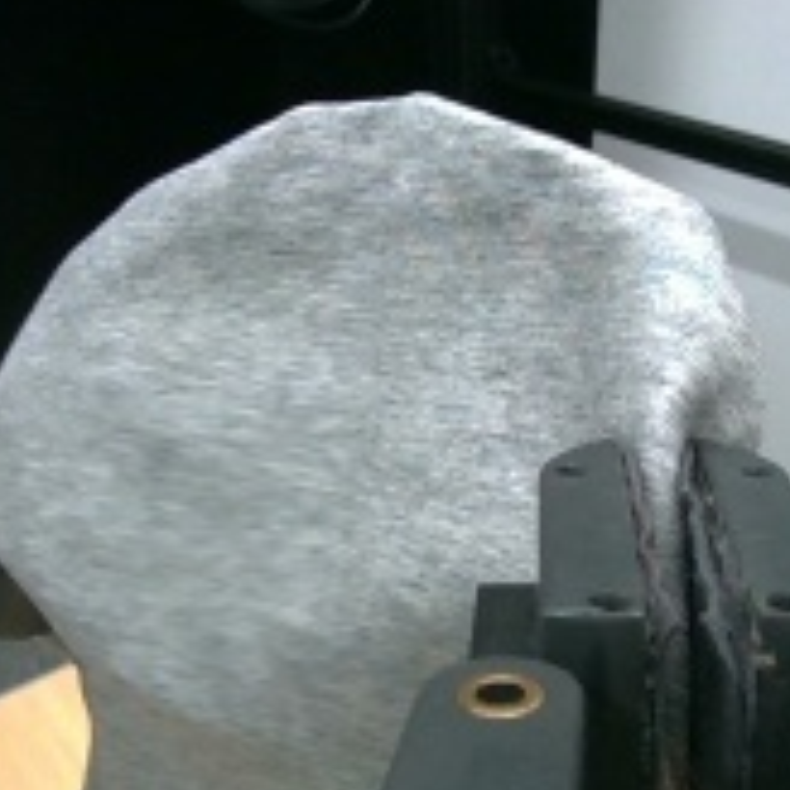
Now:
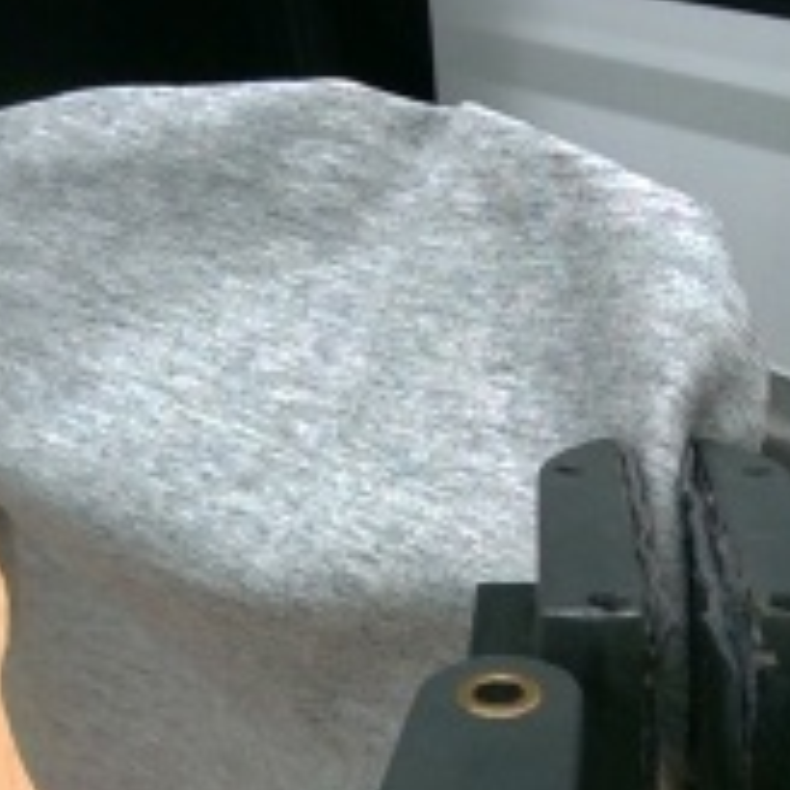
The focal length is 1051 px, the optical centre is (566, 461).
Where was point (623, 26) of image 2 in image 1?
[761, 197]
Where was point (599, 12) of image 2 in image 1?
[740, 182]
